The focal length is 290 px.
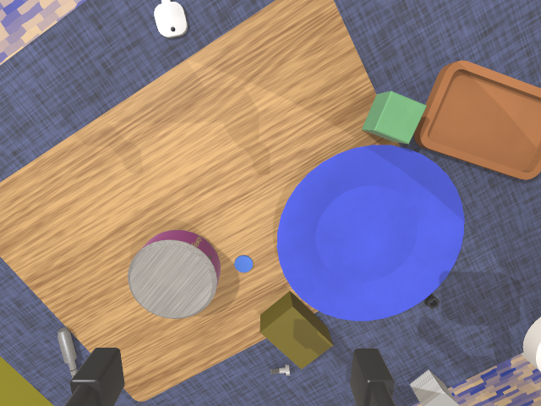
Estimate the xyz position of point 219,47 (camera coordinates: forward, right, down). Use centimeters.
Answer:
(25.9, -4.5, -13.6)

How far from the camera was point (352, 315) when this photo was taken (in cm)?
31.9

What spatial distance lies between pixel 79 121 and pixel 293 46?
0.21m

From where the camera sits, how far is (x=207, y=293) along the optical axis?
284 mm

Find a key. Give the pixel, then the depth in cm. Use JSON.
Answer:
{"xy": [171, 19], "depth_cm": 24.9}

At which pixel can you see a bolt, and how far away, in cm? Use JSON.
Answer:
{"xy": [281, 370], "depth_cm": 34.5}

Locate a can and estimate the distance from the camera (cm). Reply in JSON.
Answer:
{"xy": [175, 274], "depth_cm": 27.7}

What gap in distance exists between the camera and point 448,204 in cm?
29.0

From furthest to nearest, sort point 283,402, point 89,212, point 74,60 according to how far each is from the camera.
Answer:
1. point 283,402
2. point 89,212
3. point 74,60

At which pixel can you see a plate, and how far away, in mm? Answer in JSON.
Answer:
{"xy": [370, 233], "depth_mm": 306}

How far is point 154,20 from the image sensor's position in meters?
0.25

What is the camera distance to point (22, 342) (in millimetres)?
333

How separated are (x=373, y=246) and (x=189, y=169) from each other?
20.4 cm

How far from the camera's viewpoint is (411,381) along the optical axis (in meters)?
0.37

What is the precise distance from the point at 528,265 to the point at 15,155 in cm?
54.2

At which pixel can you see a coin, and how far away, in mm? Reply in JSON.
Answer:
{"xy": [243, 264], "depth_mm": 313}

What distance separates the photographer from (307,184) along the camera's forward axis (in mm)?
279

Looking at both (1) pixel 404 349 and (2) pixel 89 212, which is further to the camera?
(1) pixel 404 349

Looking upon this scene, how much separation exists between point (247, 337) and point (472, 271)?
264 mm

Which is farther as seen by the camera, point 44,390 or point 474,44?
point 44,390

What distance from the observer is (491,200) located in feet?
1.00

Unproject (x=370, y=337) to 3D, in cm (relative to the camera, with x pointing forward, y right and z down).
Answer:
(34.6, 11.8, 15.8)

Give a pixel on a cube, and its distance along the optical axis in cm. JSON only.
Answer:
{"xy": [394, 117], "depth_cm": 24.7}
